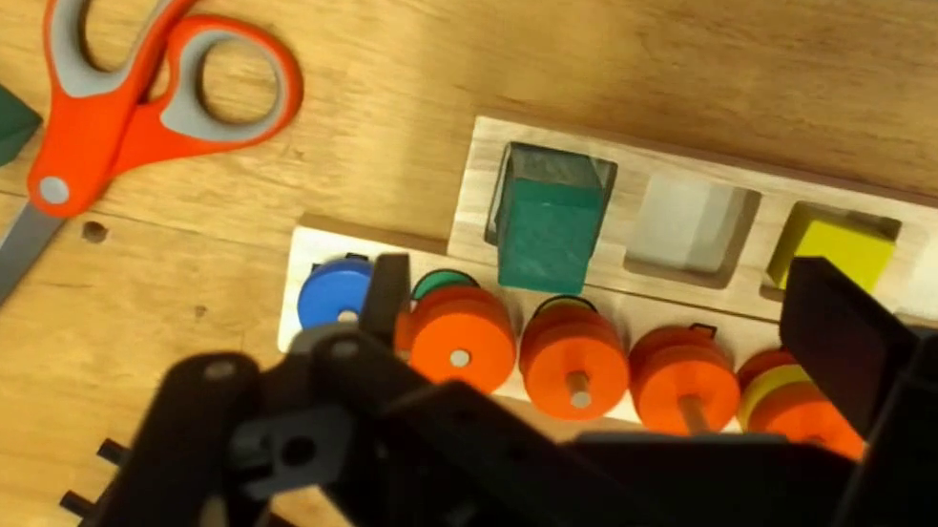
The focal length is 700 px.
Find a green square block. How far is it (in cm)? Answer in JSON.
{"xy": [549, 235], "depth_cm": 20.6}
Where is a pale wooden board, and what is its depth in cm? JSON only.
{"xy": [630, 207], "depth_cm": 23.7}
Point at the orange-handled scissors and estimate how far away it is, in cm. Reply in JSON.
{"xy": [85, 135], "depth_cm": 23.6}
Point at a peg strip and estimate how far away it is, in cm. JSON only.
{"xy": [303, 249], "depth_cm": 24.6}
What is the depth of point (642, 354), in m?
0.248
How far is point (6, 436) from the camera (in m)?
0.291
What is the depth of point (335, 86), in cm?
23.6
